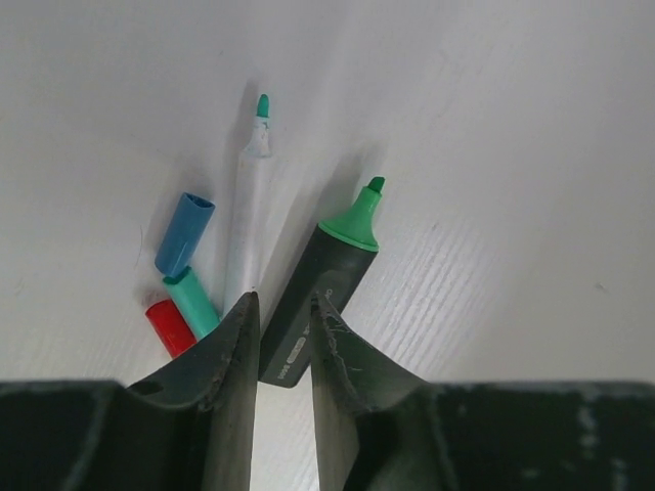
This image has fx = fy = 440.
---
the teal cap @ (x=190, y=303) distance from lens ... 7 inches
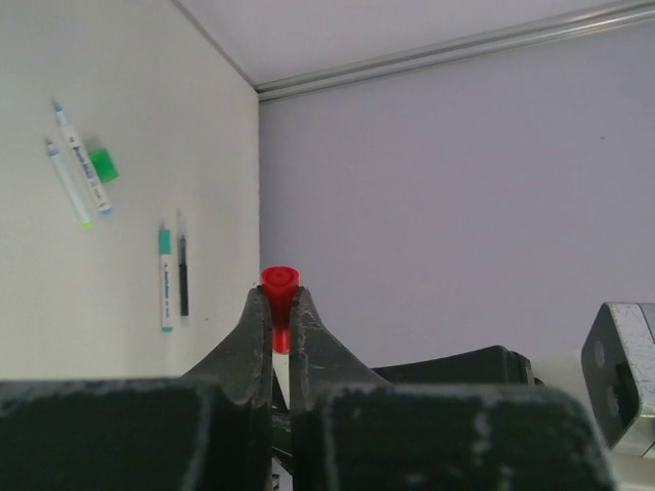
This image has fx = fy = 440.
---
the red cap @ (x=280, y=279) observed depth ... 5 inches
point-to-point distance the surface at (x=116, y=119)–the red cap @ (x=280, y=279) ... 16 inches
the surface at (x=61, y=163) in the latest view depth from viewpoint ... 15 inches
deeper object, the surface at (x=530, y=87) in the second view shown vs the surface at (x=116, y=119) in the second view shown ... the surface at (x=530, y=87) in the second view shown
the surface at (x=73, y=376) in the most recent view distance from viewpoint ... 15 inches
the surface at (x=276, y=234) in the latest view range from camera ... 33 inches
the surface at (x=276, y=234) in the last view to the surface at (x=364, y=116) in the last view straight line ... 11 inches
